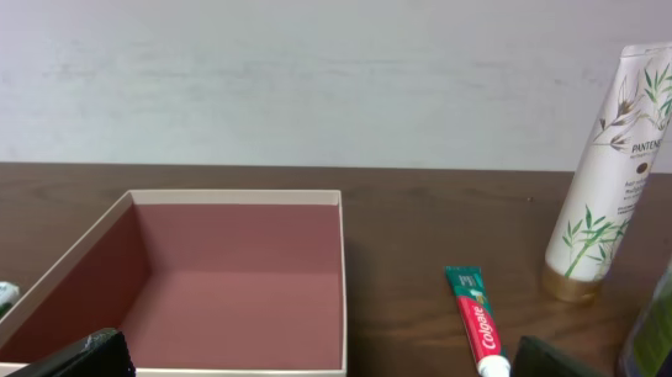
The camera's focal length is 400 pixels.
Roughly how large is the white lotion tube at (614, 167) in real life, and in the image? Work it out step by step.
Physical size ≈ 20.9 cm
Opposite edges: (563, 300), (662, 43)
Size in pixels = √((662 − 563)² + (300 − 43)²) = 275 px
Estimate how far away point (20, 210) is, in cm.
50.9
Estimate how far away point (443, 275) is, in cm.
39.2
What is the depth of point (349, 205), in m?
0.516
